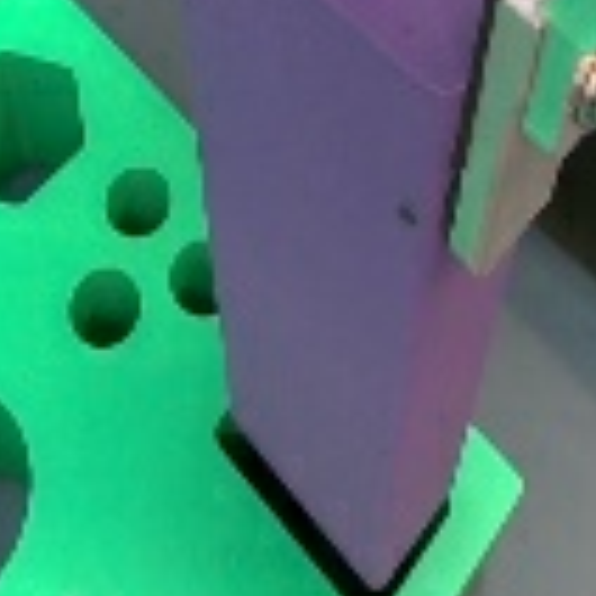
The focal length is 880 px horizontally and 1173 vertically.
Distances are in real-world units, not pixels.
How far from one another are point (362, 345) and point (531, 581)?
0.155 m

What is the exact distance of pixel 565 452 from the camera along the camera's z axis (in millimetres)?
315

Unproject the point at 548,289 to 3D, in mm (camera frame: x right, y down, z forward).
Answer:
(97, -3, 343)

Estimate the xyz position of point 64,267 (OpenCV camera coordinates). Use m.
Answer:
(-0.073, -0.007, 0.276)

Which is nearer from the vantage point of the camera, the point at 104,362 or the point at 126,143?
the point at 104,362

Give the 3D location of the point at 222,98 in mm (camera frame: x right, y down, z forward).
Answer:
(-14, -27, 160)

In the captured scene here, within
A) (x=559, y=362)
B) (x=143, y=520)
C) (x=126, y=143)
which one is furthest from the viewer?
(x=559, y=362)

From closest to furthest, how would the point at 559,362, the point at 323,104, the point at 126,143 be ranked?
the point at 323,104 → the point at 126,143 → the point at 559,362

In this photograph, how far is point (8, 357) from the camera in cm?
26.3

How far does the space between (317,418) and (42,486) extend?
88mm

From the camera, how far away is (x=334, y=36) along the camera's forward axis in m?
0.124

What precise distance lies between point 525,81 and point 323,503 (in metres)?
0.146

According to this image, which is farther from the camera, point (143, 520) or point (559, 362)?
point (559, 362)

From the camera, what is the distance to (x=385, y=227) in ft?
0.461

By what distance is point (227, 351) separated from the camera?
0.232m

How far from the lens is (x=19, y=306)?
270 millimetres

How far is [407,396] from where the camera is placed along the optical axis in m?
0.169

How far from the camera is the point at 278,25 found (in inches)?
5.29

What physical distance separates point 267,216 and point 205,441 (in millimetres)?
97

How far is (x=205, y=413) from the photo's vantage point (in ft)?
0.851

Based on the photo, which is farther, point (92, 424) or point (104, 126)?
point (104, 126)

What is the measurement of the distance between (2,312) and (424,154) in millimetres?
182

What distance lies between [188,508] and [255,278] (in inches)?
3.00
